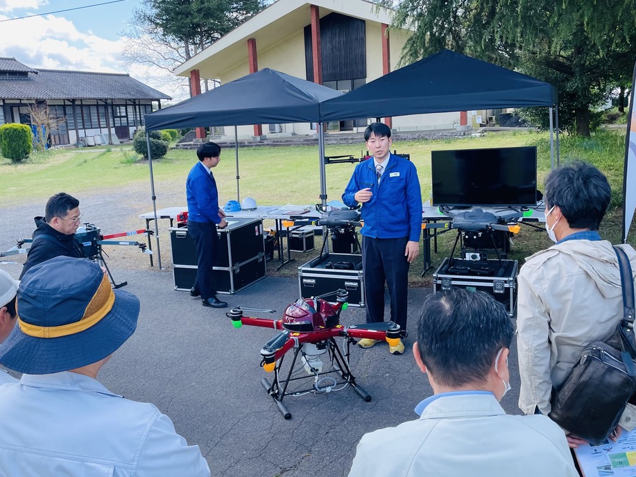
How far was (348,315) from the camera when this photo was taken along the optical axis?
19.6 ft

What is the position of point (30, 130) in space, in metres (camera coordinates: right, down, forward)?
(-13.72, -5.15, 27.44)

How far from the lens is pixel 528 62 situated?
37.6ft

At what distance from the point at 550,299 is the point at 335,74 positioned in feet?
83.8

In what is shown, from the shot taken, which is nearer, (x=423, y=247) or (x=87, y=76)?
(x=423, y=247)

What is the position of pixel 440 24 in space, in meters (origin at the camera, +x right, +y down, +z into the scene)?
(1.81, -3.18, 8.75)

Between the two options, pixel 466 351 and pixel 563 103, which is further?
pixel 563 103

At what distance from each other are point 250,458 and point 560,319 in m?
2.19

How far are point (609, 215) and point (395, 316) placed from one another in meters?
5.51

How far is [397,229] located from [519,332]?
9.70ft

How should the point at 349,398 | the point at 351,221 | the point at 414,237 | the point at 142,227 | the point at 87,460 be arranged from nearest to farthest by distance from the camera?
the point at 87,460
the point at 349,398
the point at 414,237
the point at 351,221
the point at 142,227

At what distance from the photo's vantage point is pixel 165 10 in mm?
33908

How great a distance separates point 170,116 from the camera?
737 centimetres

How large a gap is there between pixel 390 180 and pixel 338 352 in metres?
1.60

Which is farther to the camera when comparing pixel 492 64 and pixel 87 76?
pixel 87 76

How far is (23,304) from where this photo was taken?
4.65 ft

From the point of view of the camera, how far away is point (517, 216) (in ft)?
20.9

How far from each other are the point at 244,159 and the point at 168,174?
395 centimetres

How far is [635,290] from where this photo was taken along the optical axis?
207cm

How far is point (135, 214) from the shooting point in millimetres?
12638

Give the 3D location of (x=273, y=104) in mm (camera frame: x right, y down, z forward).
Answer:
(-534, -1609, 6988)

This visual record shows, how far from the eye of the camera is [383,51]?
80.1 ft

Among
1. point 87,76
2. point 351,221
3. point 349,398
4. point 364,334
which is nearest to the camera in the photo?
point 364,334
